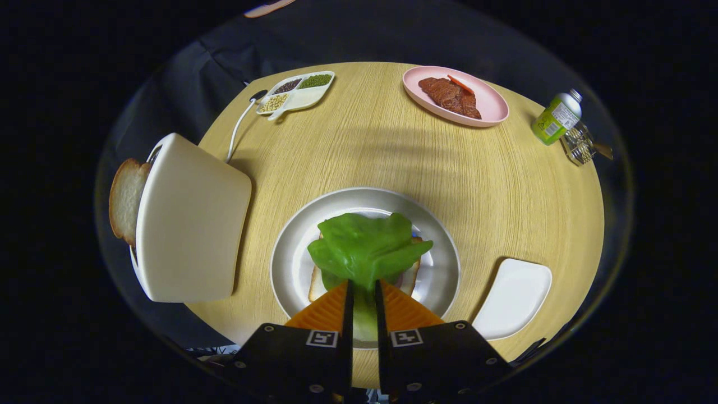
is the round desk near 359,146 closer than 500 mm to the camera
yes
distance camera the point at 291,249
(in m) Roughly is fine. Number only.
0.20
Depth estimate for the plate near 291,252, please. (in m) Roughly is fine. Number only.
0.20
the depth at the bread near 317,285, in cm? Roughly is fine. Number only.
18
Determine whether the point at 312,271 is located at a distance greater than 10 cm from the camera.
yes
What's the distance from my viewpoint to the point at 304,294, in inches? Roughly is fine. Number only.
7
